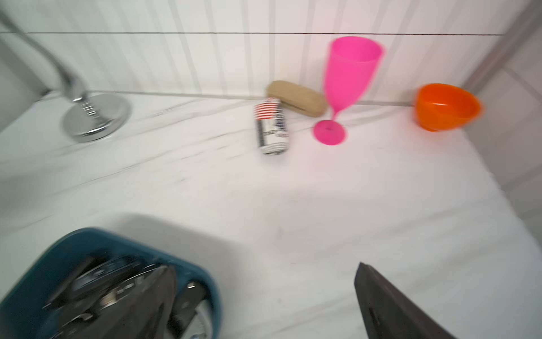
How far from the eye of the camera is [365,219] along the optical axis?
32.4 centimetres

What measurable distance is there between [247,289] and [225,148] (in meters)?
0.268

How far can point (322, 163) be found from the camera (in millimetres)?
399

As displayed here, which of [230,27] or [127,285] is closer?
[127,285]

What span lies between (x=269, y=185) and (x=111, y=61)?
51.1 centimetres

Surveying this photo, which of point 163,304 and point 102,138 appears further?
point 102,138

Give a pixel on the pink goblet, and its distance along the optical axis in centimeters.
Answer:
[349, 73], 30.2 centimeters

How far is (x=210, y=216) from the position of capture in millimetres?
335

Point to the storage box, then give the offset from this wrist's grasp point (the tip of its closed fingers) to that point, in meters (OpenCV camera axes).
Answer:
(49,267), offset (-0.278, 0.067, 0.149)

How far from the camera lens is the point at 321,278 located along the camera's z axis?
27.0cm

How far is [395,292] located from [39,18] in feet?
2.503

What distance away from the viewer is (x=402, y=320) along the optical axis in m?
0.067

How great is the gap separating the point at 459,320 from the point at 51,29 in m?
0.921

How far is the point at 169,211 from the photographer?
1.125 ft

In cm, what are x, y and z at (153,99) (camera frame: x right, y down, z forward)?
(-32.7, -19.2, 55.8)

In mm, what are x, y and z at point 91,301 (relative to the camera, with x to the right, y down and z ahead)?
(-227, 161, 247)

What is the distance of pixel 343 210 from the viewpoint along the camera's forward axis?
33.4 cm

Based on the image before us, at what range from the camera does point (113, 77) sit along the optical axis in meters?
0.520

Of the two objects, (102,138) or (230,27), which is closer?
(230,27)
